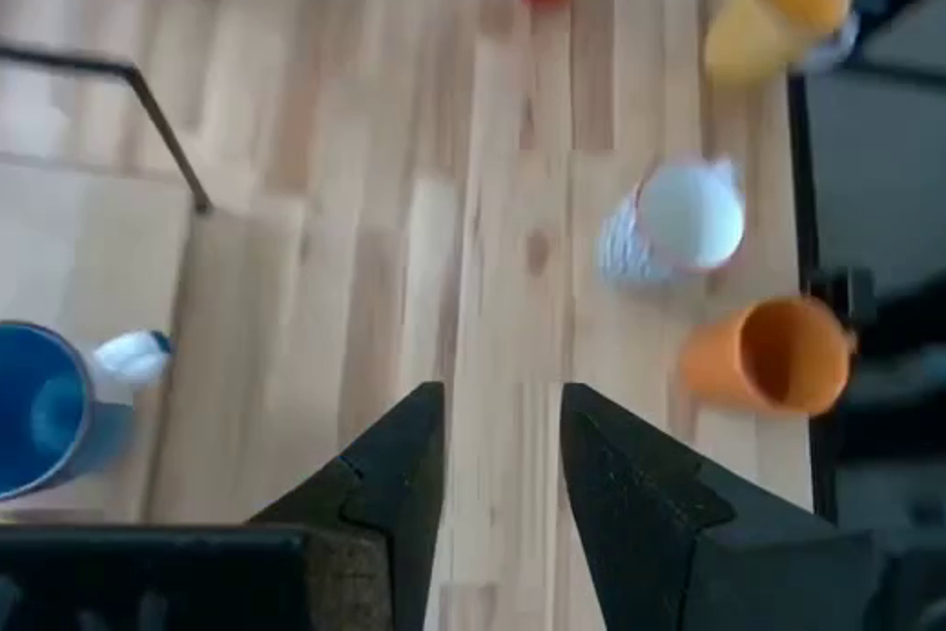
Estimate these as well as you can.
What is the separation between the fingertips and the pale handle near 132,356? around 11.0 in
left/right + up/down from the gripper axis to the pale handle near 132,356 left 7.3 in; down 3.1 in
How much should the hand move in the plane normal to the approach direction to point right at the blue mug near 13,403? left 10.8 in; down 4.6 in
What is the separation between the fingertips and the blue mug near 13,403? around 14.4 in
